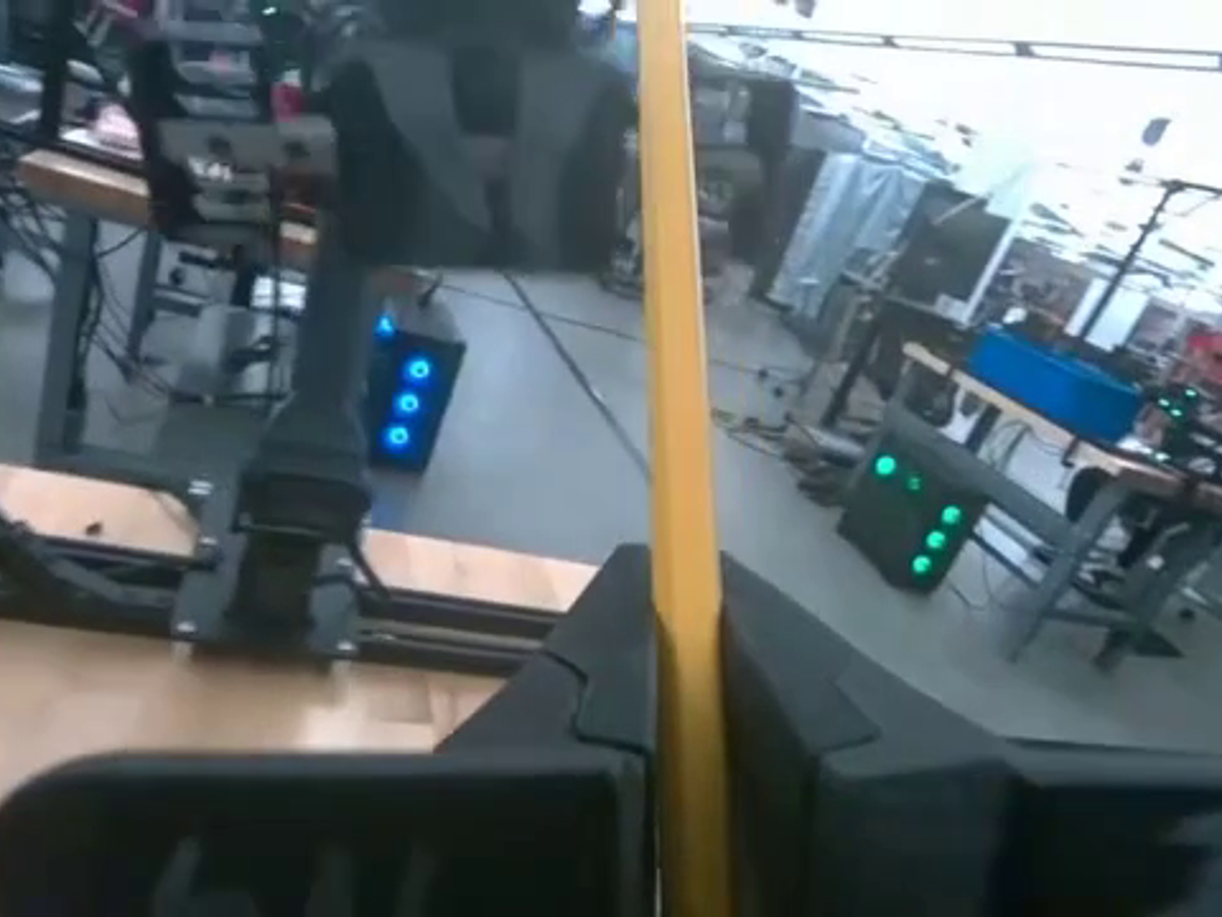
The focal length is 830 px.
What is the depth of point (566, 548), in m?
2.73
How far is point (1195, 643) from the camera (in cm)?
400.6
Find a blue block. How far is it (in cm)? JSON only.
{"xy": [1052, 383], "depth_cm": 318.3}
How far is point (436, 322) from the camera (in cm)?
273.9
